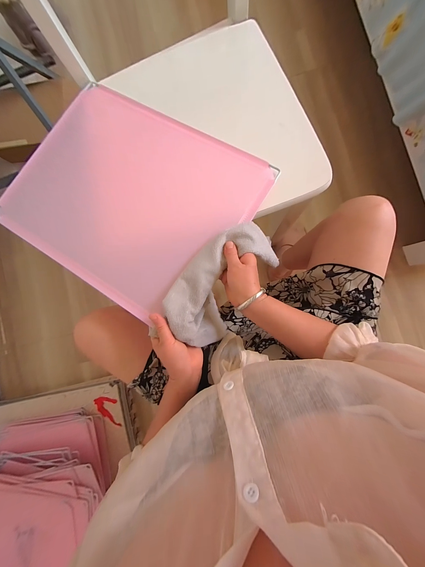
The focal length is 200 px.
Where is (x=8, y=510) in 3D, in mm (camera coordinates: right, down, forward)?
(-807, 898, 796)

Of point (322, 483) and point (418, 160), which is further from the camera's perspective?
point (418, 160)

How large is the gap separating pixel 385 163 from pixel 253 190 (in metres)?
0.774

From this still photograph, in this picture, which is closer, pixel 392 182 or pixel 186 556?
pixel 186 556

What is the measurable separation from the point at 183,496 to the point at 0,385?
4.043 feet

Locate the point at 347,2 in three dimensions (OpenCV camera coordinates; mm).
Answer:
(527, -1100, 785)

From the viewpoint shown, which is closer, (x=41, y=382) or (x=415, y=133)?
(x=415, y=133)

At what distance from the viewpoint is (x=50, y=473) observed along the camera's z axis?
664 mm

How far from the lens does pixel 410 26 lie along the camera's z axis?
0.543 metres

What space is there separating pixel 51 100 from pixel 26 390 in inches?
50.04

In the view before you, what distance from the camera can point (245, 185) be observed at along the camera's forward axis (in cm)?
39.6

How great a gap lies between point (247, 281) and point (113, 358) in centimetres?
31.1

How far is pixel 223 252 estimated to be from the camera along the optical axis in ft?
1.072

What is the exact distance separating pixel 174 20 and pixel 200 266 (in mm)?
1326

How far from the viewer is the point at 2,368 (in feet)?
3.029

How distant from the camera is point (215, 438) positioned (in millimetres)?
188

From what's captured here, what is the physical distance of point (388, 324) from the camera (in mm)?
751

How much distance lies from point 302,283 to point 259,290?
0.511ft

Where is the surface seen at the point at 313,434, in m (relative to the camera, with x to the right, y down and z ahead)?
(0.078, 0.117, 0.155)

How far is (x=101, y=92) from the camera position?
15.77 inches

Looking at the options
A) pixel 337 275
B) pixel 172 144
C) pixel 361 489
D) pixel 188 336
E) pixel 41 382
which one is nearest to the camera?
pixel 361 489

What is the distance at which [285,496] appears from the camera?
138 millimetres

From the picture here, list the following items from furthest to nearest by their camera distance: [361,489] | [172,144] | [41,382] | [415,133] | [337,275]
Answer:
[41,382] > [415,133] > [172,144] > [337,275] > [361,489]
